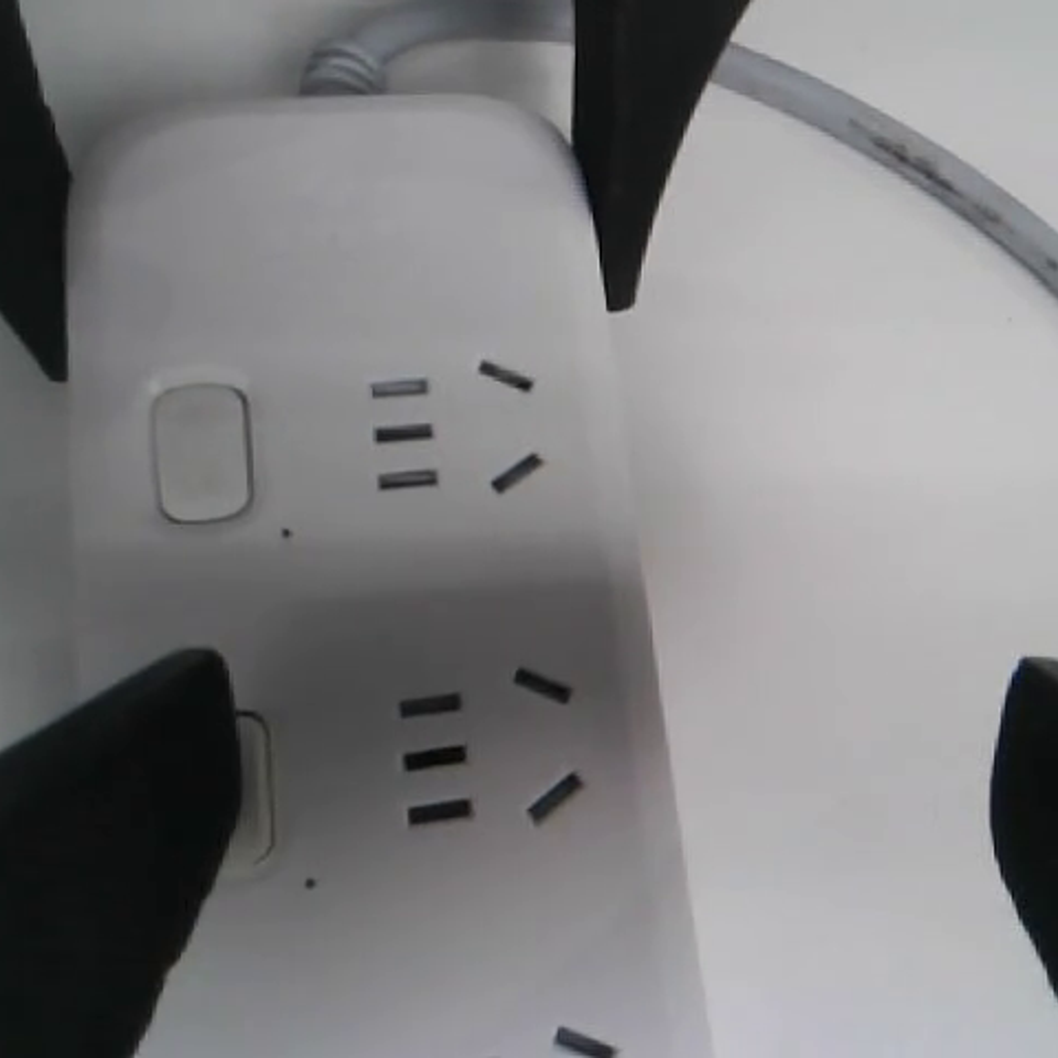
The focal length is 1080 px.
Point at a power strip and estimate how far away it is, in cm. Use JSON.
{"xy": [349, 452], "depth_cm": 13.7}
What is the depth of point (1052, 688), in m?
0.11
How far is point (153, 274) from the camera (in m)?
0.14
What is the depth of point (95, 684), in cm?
12.7
